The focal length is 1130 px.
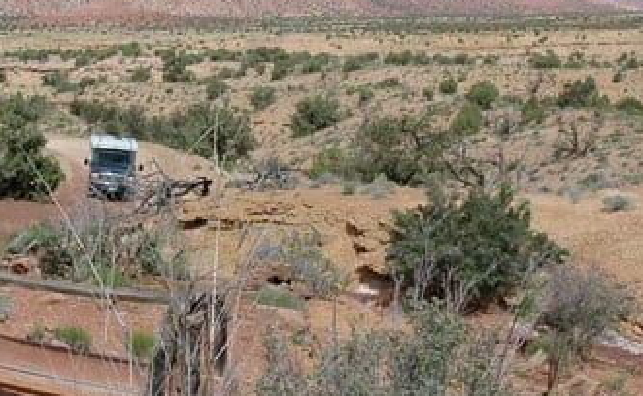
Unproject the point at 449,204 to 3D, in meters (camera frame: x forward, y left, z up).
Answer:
(16.83, -1.82, -0.10)

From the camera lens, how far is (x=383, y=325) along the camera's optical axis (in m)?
11.7

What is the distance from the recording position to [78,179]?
29.0m

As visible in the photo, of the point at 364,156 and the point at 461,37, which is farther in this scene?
the point at 461,37

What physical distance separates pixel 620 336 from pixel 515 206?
425 centimetres

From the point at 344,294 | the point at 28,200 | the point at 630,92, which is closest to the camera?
the point at 344,294

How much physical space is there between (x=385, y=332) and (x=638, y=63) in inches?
1684

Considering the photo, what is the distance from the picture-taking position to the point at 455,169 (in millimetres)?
26829

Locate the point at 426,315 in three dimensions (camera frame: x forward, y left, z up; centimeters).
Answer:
(668, -59, -68)

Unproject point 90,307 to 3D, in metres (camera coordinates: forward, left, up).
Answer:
(12.80, 2.66, -1.27)

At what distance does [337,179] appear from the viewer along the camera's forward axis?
2517cm

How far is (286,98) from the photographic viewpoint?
43161 millimetres

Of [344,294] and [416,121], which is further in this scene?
[416,121]

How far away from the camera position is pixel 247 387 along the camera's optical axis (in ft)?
31.2

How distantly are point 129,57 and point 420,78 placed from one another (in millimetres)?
22549

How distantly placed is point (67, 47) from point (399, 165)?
4715 centimetres

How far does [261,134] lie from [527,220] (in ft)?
70.2

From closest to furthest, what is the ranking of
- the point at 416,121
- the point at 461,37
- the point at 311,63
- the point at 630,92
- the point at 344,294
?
1. the point at 344,294
2. the point at 416,121
3. the point at 630,92
4. the point at 311,63
5. the point at 461,37

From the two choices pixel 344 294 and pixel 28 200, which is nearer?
pixel 344 294

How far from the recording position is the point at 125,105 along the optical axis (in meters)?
43.6

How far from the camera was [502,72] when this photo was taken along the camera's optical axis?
45708 mm

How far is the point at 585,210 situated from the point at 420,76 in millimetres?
25185

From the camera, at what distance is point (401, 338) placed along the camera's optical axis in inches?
267
